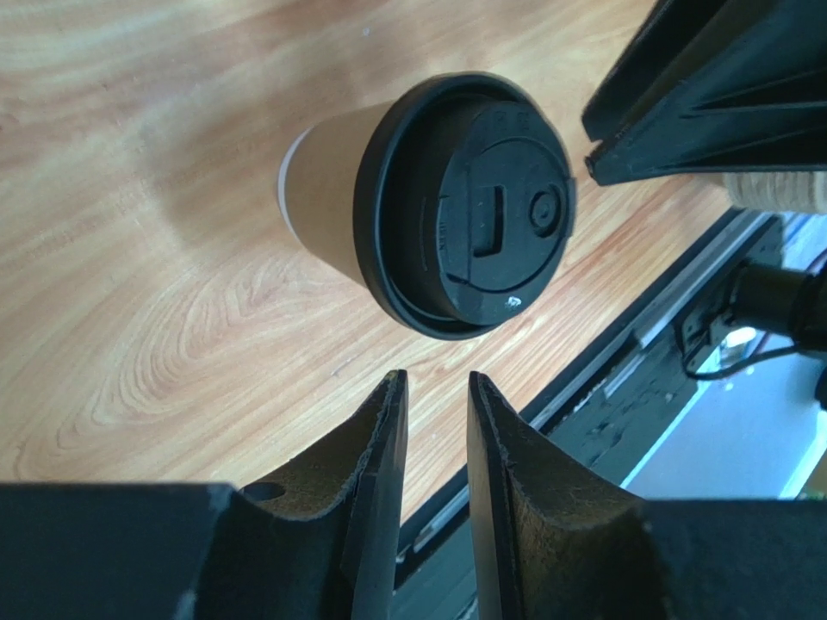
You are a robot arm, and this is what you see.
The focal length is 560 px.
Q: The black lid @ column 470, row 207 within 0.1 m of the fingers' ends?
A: yes
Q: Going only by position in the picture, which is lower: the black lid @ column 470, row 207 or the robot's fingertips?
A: the robot's fingertips
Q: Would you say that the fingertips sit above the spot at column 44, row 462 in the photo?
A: yes
